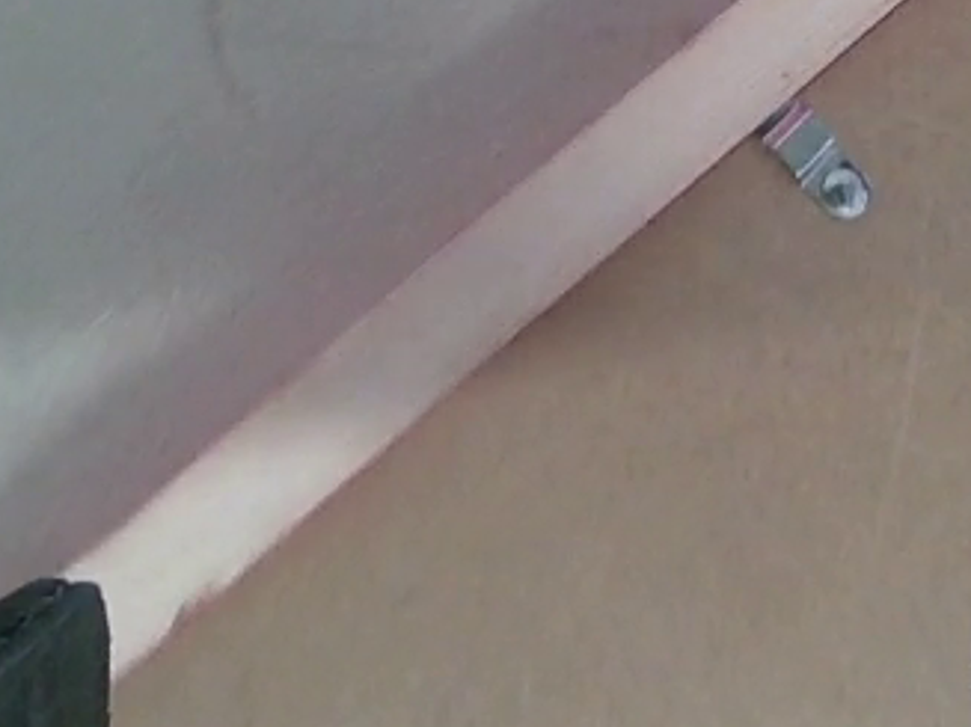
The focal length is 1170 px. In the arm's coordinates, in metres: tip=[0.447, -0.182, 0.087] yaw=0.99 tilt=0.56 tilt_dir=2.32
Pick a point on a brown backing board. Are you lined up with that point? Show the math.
Brown backing board: at (610, 669)
Spot straight below the gripper: (485, 532)
Offset right in the picture ≈ 0.017 m
Offset up in the picture ≈ -0.018 m
Picture right, in the arm's axes = (cos(yaw), sin(yaw)) = (cos(0.99), sin(0.99)) = (0.549, 0.836)
Picture up, in the arm's axes = (-sin(yaw), cos(yaw)) = (-0.836, 0.549)
Move = offset right * picture right + offset up * picture up = 0.017 * (0.549, 0.836) + (-0.018) * (-0.836, 0.549) = (0.024, 0.004) m
Goal = tip + move = (0.447, -0.182) + (0.024, 0.004) = (0.471, -0.178) m
Distance to move = sqrt(0.024^2 + 0.004^2) = 0.024 m
Lined up (within 0.02 m)? 0.024 >= 0.02, so no
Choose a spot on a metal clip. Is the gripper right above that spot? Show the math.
Metal clip: at (797, 135)
Spot straight below the gripper: (485, 532)
Offset right in the picture ≈ 0.044 m
Offset up in the picture ≈ 0.054 m
Picture right, in the arm's axes = (cos(yaw), sin(yaw)) = (cos(0.99), sin(0.99)) = (0.549, 0.836)
Picture up, in the arm's axes = (-sin(yaw), cos(yaw)) = (-0.836, 0.549)
Move = offset right * picture right + offset up * picture up = 0.044 * (0.549, 0.836) + 0.054 * (-0.836, 0.549) = (-0.021, 0.066) m
Goal = tip + move = (0.447, -0.182) + (-0.021, 0.066) = (0.426, -0.116) m
Distance to move = sqrt((-0.021)^2 + 0.066^2) = 0.069 m
Lined up (within 0.02 m)? 0.069 >= 0.02, so no
